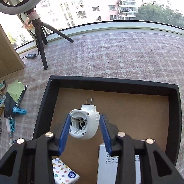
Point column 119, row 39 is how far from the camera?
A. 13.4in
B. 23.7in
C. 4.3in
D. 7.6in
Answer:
A. 13.4in
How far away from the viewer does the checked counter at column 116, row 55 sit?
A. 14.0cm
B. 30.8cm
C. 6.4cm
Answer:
B. 30.8cm
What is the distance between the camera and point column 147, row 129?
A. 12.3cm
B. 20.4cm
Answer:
B. 20.4cm
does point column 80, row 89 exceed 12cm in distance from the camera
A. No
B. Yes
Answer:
B. Yes
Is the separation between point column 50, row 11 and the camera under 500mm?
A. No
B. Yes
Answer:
B. Yes
